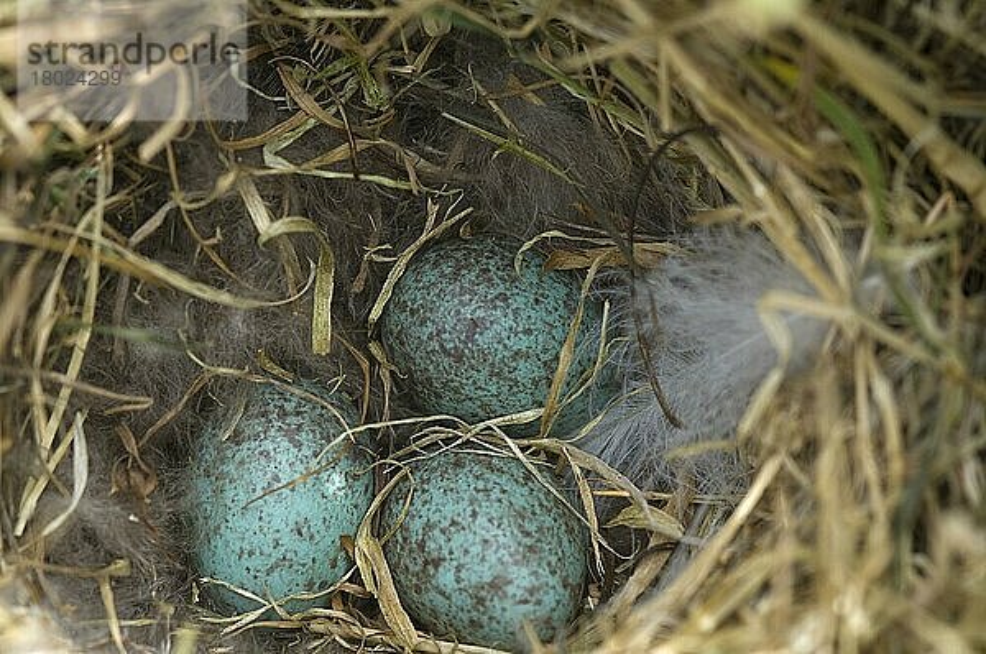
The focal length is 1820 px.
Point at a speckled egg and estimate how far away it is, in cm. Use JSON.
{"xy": [488, 332], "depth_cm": 17.1}
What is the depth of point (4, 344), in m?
0.152
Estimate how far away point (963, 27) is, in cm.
13.8
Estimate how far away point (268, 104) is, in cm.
17.3
